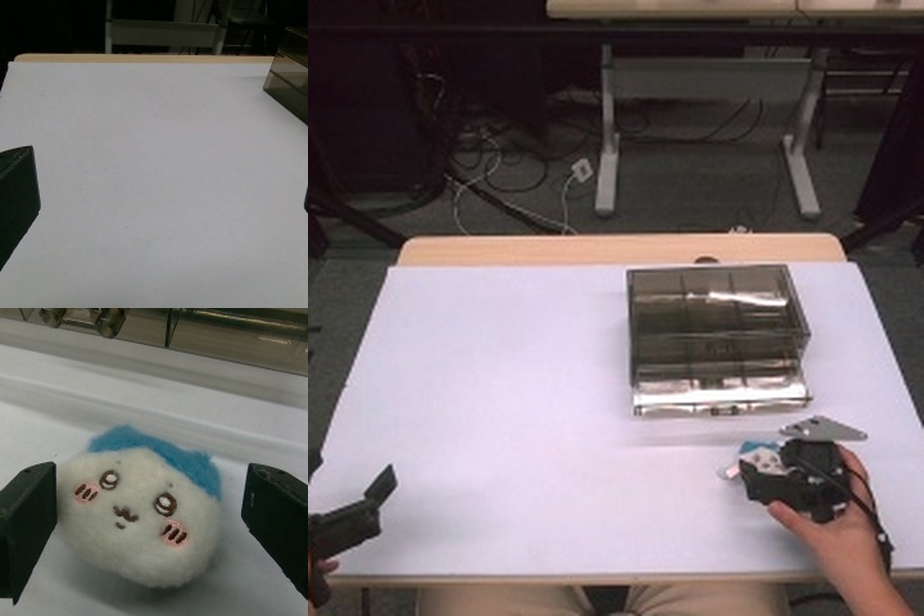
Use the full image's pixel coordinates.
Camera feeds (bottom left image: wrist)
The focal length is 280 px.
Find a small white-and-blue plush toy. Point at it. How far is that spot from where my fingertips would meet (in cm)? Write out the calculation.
Where the fingertips would meet: at (147, 477), depth: about 11.2 cm
Small white-and-blue plush toy: at (145, 516), depth: about 9.0 cm
Forward = object depth - fingertip depth = 9.0 - 11.2 = -2.2 cm
Right of the fingertips: about -0.2 cm
Down from the fingertips: about 1.1 cm
Distance = sqrt(forward^2 + right^2 + down^2) = sqrt((-2.2)^2 + (-0.2)^2 + 1.1^2) = 2.5 cm
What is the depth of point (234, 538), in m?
0.118
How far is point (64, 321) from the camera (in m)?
0.117
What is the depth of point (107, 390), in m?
0.156
